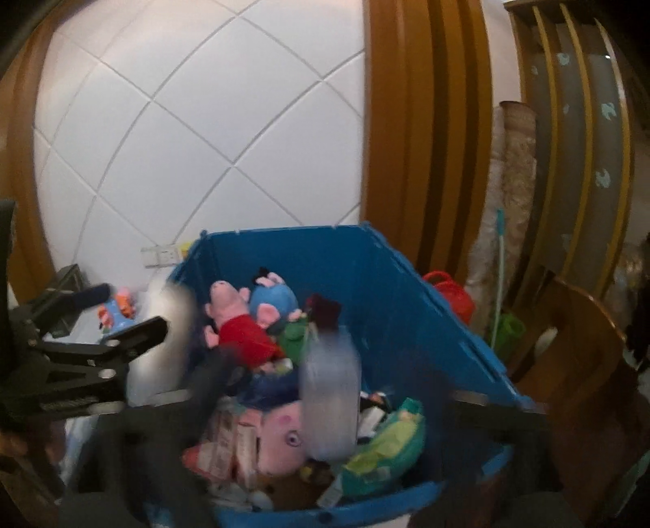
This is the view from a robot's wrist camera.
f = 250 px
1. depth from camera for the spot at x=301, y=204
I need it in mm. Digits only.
842
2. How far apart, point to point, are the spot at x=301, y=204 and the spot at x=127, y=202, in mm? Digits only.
669
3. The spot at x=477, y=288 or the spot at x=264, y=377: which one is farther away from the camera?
spot at x=477, y=288
